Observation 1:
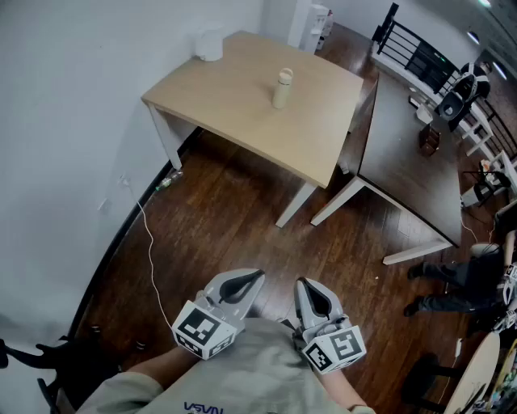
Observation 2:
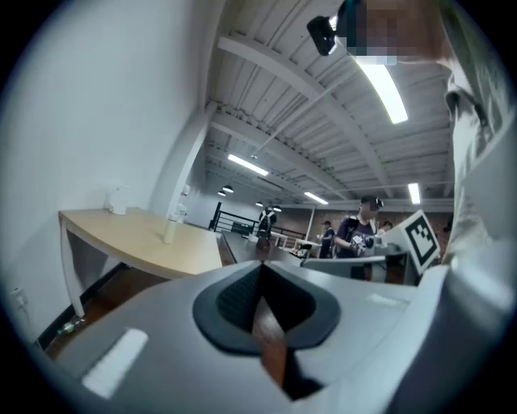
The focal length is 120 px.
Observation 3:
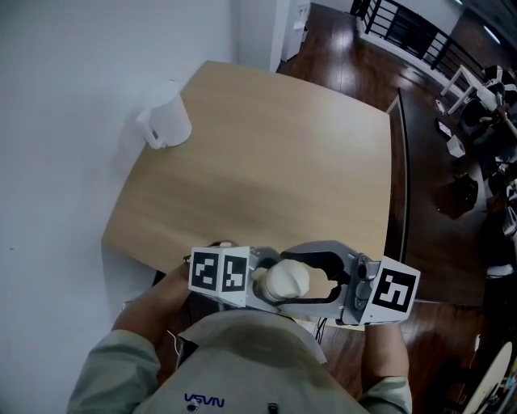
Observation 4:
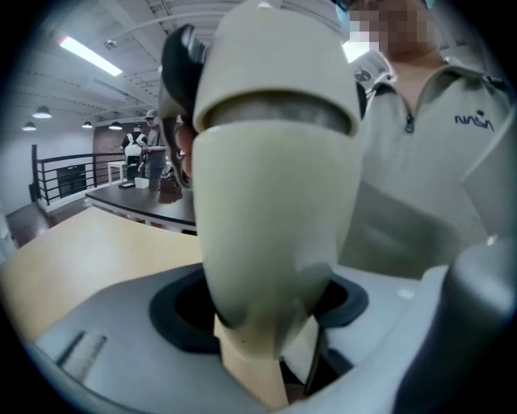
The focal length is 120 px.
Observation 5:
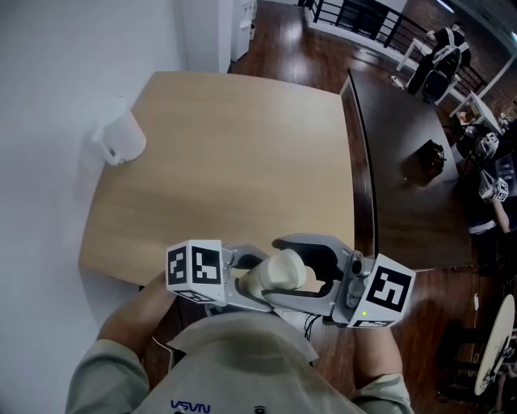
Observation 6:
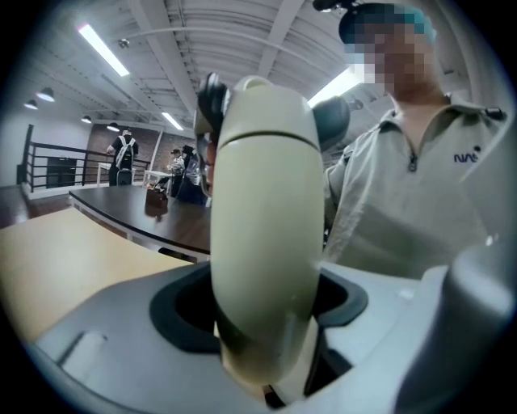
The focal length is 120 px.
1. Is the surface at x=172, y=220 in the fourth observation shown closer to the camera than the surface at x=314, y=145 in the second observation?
yes
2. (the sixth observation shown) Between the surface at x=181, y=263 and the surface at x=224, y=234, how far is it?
49 centimetres
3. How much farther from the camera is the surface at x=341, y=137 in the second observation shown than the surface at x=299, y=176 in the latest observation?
179 centimetres
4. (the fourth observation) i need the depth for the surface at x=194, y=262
36 centimetres
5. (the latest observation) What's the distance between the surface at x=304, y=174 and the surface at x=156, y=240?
70 centimetres
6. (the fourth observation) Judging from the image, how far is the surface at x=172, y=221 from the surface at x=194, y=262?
34 centimetres
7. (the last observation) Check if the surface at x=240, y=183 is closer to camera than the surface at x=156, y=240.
yes
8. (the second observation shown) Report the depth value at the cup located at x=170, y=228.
61 centimetres
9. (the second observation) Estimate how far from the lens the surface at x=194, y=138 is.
170 centimetres
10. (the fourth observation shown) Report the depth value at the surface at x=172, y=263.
32 centimetres
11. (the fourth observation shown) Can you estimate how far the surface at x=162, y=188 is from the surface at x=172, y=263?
77 centimetres
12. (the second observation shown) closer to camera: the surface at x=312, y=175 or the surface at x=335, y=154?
the surface at x=335, y=154
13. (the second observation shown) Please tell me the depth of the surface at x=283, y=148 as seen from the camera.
264 centimetres
